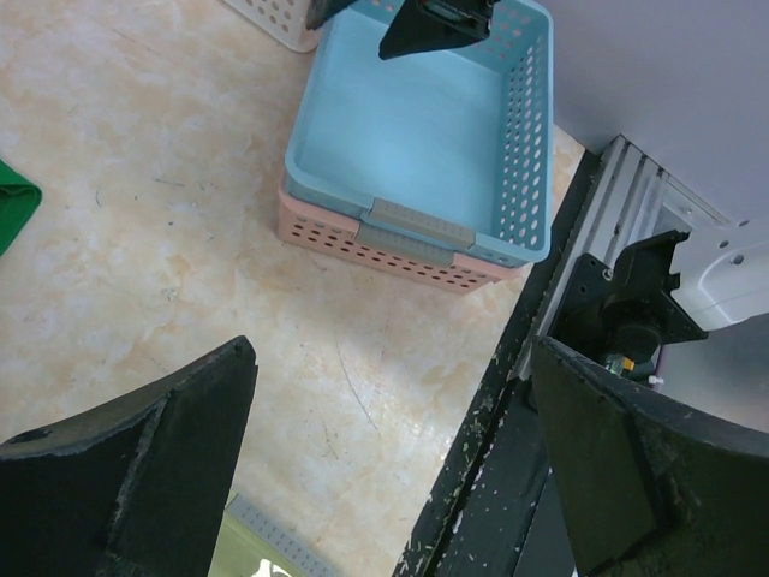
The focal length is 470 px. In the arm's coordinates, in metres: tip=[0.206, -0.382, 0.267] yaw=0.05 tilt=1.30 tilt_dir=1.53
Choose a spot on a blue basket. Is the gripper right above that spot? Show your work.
Blue basket: at (428, 147)
Going straight down, the gripper lands at: (298, 437)
Error right in the image ≈ 0.101 m
Error up in the image ≈ 0.282 m
Image right, in the arm's axes = (cos(yaw), sin(yaw)) = (cos(0.05), sin(0.05)) = (0.999, 0.050)
Image up, in the arm's axes = (-sin(yaw), cos(yaw)) = (-0.050, 0.999)
Move = error right × image right + error up × image up = 0.101 × (0.999, 0.050) + 0.282 × (-0.050, 0.999) = (0.087, 0.287) m
Target = tip + move = (0.206, -0.382) + (0.087, 0.287) = (0.293, -0.095) m
Distance to move = √(0.087² + 0.287²) = 0.300 m
Lined up (within 0.02 m)? 0.300 ≥ 0.02, so no
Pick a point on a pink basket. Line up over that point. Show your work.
Pink basket: at (308, 225)
Going straight down, the gripper lands at: (298, 437)
Error right in the image ≈ -0.013 m (measured in the arm's xy plane; from this camera angle, the point appears right of the landing spot)
Error up in the image ≈ 0.155 m
Image right, in the arm's axes = (cos(yaw), sin(yaw)) = (cos(0.05), sin(0.05)) = (0.999, 0.050)
Image up, in the arm's axes = (-sin(yaw), cos(yaw)) = (-0.050, 0.999)
Move = error right × image right + error up × image up = -0.013 × (0.999, 0.050) + 0.155 × (-0.050, 0.999) = (-0.021, 0.154) m
Target = tip + move = (0.206, -0.382) + (-0.021, 0.154) = (0.185, -0.228) m
Distance to move = √((-0.021)² + 0.154²) = 0.155 m
Lined up before the move (within 0.02 m)? 0.155 ≥ 0.02, so no
